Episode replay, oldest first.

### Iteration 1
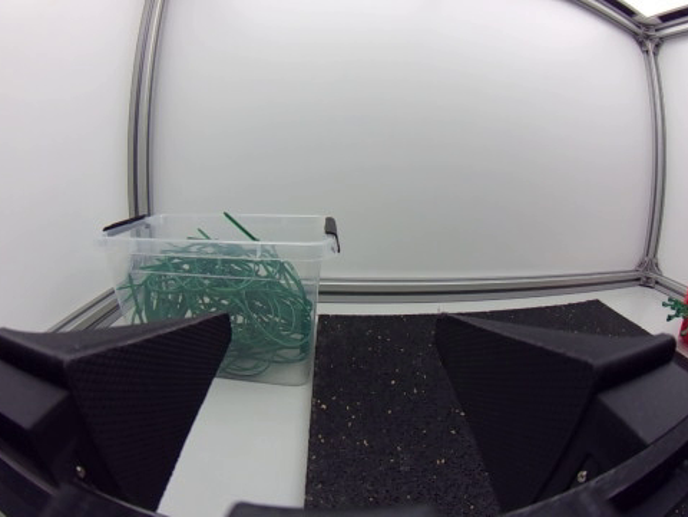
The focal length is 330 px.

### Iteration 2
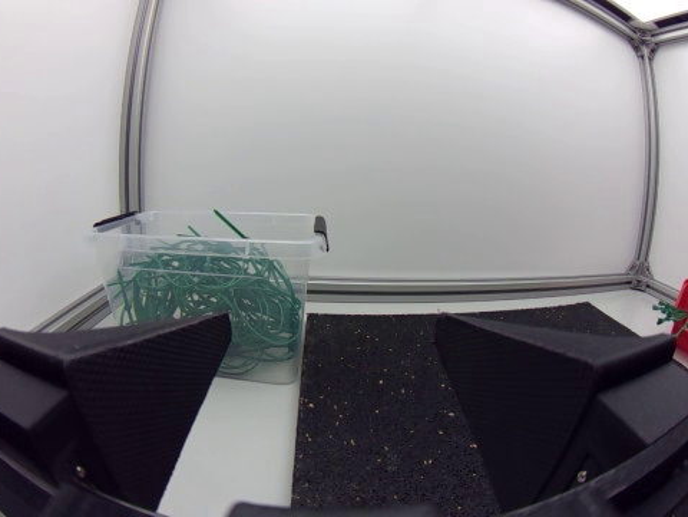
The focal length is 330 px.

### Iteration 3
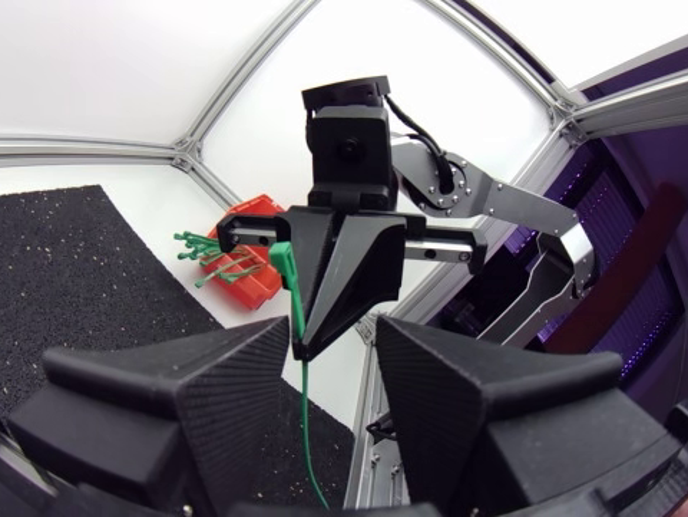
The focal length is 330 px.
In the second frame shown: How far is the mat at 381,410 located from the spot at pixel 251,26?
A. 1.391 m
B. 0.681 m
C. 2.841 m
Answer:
B.

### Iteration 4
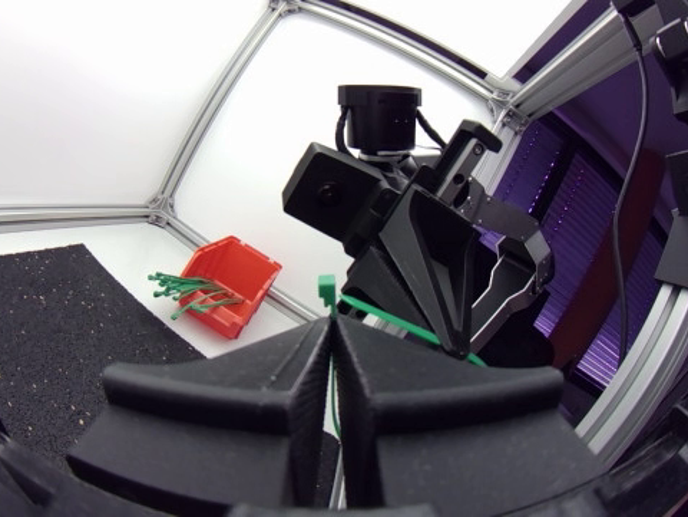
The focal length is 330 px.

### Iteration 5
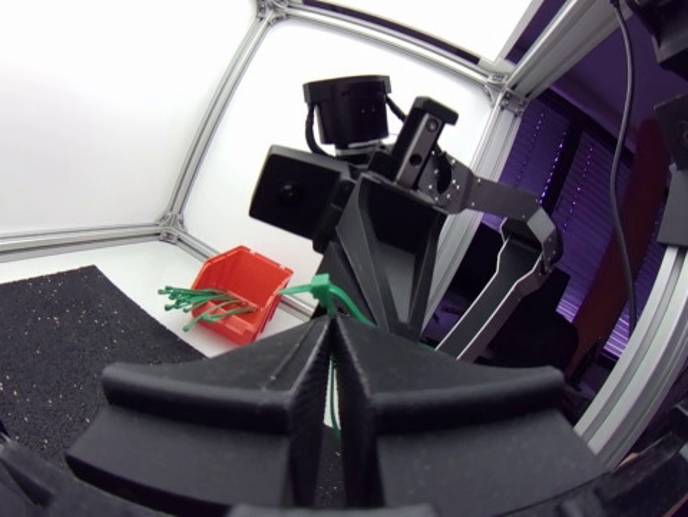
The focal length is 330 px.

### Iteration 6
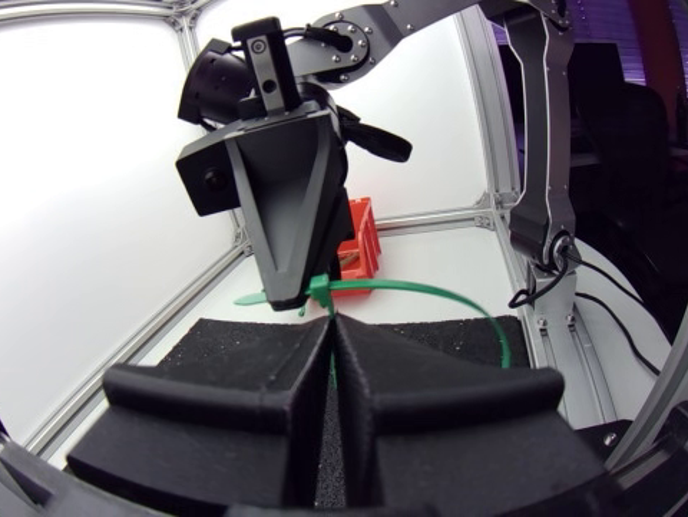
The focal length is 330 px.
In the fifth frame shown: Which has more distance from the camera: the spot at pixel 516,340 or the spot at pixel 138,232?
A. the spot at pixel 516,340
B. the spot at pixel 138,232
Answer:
A.
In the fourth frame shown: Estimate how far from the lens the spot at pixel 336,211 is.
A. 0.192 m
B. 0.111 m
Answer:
A.
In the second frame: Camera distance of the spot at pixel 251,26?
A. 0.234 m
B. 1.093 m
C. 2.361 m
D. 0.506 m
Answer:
D.
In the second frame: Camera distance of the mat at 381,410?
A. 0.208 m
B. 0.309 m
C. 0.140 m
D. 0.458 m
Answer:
B.
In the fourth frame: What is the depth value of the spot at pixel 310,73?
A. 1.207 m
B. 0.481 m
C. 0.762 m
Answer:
C.
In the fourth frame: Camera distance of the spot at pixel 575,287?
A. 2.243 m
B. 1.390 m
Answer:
A.
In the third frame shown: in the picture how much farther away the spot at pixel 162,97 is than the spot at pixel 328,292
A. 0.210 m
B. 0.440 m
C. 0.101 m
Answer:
B.
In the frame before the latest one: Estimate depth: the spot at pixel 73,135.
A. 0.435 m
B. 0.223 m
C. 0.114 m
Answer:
A.
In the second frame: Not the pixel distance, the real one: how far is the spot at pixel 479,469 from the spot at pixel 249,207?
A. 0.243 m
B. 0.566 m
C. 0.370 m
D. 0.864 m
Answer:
B.
